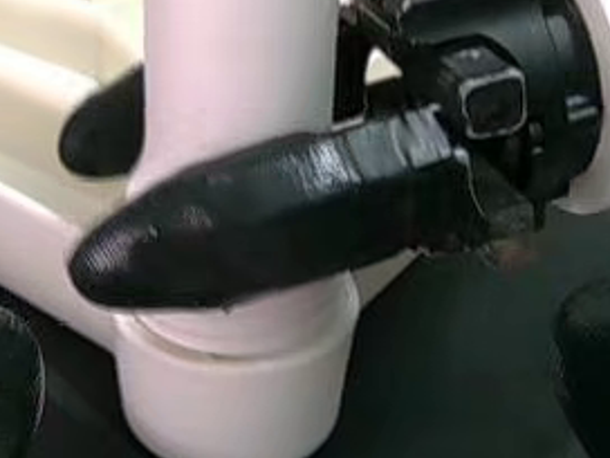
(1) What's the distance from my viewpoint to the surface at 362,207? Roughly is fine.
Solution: The camera is 6 in from the surface at 362,207.
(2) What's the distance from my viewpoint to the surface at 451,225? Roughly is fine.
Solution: The camera is 7 in from the surface at 451,225.
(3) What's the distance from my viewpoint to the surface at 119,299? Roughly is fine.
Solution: The camera is 6 in from the surface at 119,299.
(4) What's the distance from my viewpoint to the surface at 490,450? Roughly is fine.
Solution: The camera is 8 in from the surface at 490,450.
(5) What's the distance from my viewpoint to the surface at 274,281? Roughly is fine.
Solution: The camera is 6 in from the surface at 274,281.
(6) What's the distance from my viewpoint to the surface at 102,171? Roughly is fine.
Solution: The camera is 9 in from the surface at 102,171.
